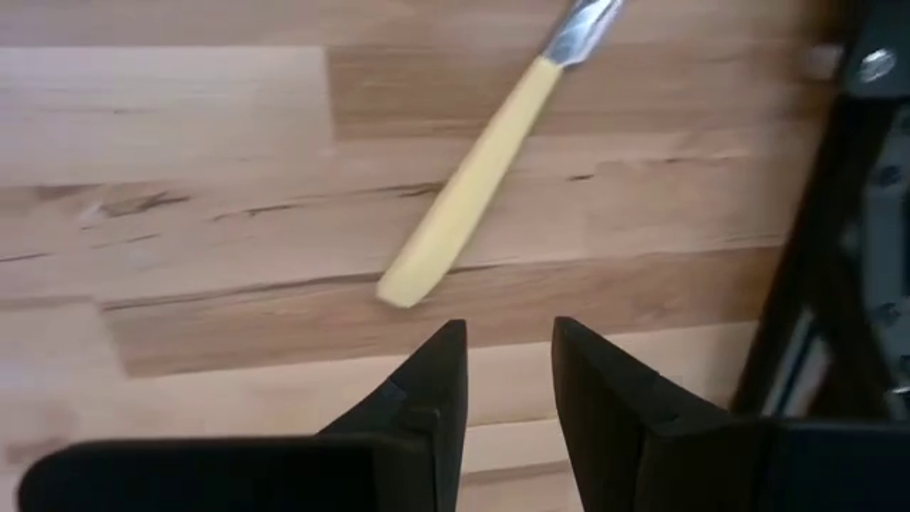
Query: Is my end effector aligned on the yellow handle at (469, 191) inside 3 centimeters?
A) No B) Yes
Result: B)
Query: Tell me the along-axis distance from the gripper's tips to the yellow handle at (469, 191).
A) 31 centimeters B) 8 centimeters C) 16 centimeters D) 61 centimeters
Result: B)
